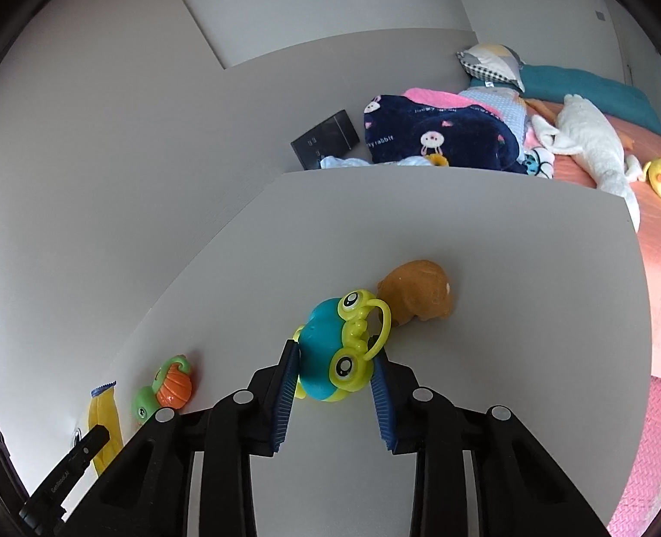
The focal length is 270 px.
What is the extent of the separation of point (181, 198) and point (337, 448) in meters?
0.359

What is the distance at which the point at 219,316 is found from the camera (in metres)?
0.236

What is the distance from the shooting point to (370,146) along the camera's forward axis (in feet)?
1.658

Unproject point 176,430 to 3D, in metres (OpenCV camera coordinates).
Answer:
(-0.046, 0.048, 0.059)

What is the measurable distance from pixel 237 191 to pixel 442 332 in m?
0.365

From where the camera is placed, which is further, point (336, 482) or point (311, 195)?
point (311, 195)

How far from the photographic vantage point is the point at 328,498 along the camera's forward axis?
9.7 cm

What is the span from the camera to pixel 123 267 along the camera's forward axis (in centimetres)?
27.9

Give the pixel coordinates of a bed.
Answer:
(653,277)

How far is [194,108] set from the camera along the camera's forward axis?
0.300 meters

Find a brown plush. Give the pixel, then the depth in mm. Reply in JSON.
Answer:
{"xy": [420, 292], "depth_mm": 134}

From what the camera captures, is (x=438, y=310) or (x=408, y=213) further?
(x=408, y=213)

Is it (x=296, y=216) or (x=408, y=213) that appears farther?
(x=296, y=216)

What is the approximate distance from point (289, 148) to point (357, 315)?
0.409m

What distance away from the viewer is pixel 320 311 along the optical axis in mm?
131

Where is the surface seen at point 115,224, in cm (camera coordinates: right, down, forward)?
(-28.2, -6.2, 26.1)

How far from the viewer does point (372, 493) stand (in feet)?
0.306

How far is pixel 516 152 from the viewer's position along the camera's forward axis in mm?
352

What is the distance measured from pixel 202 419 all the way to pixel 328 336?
65mm
